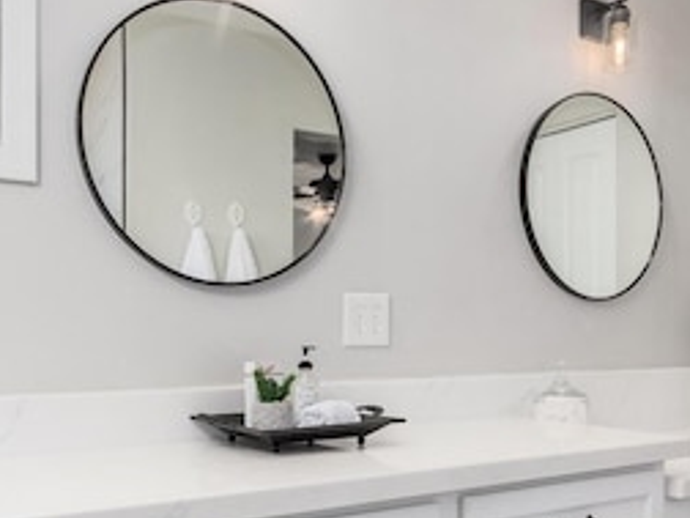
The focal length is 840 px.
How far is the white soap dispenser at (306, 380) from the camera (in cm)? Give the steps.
Edges: (302, 344), (302, 413)
Actual span ≈ 14.4 cm
Span in pixels = 413 - 344 = 69 px
Distance = focal length * actual span / span in pixels = 840 * 14.4 / 69 = 175.3 cm
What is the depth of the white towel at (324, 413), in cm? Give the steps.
Edges: (295, 417), (360, 411)
Actual span ≈ 12.8 cm
Span in pixels = sqrt((360 - 295)^2 + (417 - 411)^2) = 65 px
Distance = focal length * actual span / span in pixels = 840 * 12.8 / 65 = 165.4 cm
